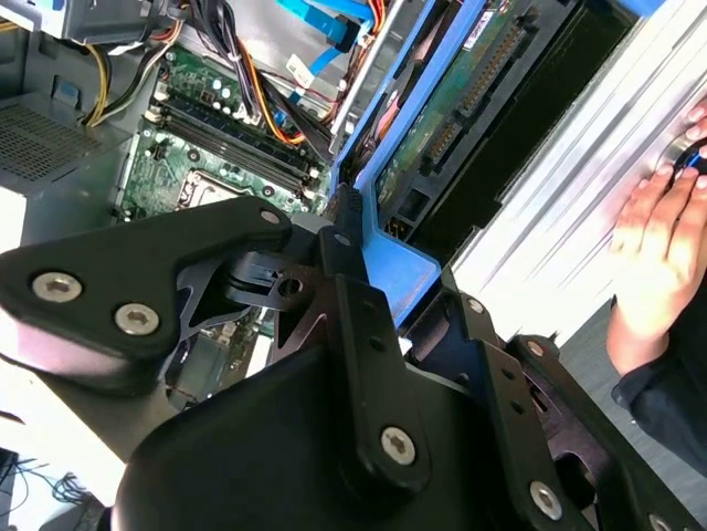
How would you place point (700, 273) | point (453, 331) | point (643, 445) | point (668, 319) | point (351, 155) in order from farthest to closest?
point (643, 445)
point (668, 319)
point (700, 273)
point (351, 155)
point (453, 331)

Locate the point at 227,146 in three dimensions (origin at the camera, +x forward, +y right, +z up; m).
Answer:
(0.391, -0.112, 0.103)

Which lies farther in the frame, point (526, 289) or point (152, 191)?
point (526, 289)

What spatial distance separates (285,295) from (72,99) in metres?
0.396

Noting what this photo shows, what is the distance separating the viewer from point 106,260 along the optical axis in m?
0.075

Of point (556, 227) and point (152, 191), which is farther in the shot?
point (556, 227)

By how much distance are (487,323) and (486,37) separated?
0.259 ft

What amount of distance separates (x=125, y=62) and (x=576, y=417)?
0.421 m

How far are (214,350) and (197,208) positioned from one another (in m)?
0.384

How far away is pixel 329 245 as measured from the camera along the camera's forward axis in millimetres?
112

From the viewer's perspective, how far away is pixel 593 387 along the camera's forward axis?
1.701 metres

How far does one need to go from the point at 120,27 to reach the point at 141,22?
28 millimetres

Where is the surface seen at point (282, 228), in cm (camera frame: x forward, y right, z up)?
(10.9, -1.7, 0.8)

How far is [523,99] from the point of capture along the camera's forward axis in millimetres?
118

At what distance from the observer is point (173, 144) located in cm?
39.9

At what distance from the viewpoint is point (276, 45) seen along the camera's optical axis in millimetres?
372

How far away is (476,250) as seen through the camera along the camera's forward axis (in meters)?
0.467

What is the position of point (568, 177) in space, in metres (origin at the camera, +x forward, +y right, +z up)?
(0.425, 0.211, 0.082)

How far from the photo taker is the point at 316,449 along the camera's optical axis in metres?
0.066

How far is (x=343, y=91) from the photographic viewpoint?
0.314 m

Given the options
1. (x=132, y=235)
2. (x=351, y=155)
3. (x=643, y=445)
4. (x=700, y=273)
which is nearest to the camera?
(x=132, y=235)

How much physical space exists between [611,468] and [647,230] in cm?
39.5
